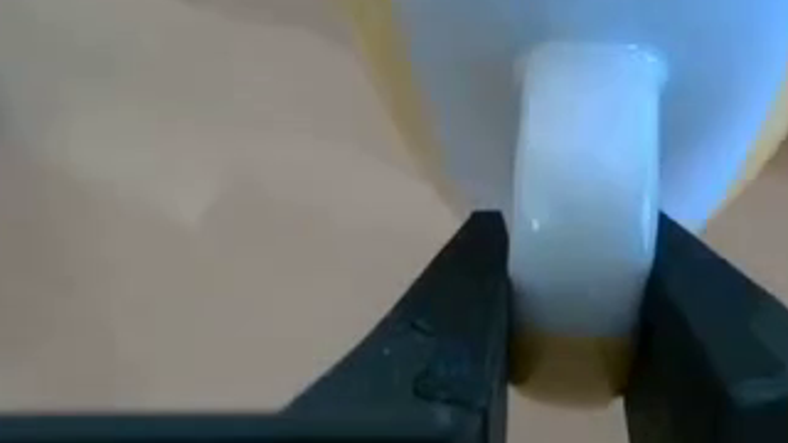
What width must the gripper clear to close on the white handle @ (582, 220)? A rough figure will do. Approximately 16 mm.
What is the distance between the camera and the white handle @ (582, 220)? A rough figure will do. Approximately 86 mm.
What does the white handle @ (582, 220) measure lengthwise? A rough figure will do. Approximately 33 mm.
